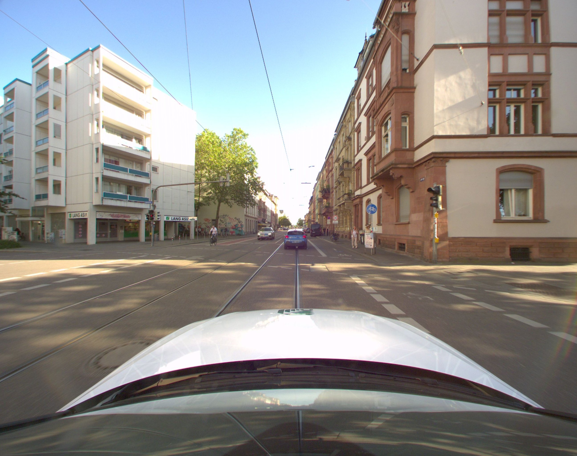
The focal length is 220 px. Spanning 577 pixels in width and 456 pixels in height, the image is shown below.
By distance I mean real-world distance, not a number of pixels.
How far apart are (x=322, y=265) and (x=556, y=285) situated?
6.76m

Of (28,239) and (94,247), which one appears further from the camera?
(28,239)

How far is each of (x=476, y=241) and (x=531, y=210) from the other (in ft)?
10.5

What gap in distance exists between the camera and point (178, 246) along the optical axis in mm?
19346

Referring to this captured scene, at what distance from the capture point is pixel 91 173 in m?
20.5

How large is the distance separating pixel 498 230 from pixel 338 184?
25004 mm

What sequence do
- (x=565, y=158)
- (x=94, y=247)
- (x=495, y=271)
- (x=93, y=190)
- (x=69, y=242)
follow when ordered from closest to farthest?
1. (x=495, y=271)
2. (x=565, y=158)
3. (x=94, y=247)
4. (x=93, y=190)
5. (x=69, y=242)

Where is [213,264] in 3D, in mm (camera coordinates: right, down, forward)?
(-3374, 1565, 9164)

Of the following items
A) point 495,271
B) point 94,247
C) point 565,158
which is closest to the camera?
point 495,271

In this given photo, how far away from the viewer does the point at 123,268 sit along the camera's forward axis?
8.15 m

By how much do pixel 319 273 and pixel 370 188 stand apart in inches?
574

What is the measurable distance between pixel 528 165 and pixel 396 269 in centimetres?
808

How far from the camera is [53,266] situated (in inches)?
338

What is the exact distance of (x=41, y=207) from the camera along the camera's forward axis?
2296cm

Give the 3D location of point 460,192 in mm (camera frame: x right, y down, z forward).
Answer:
(7626, -1554, 9780)

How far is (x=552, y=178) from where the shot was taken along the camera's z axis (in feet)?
31.7

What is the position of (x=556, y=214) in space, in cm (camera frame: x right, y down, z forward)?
(1182, -53, 966)

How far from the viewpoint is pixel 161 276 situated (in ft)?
22.7

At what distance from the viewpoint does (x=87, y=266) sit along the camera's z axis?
8.53m

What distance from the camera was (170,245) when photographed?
834 inches

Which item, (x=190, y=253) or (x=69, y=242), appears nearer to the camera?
(x=190, y=253)

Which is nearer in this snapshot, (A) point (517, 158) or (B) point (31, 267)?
(B) point (31, 267)

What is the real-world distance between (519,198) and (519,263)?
3288mm
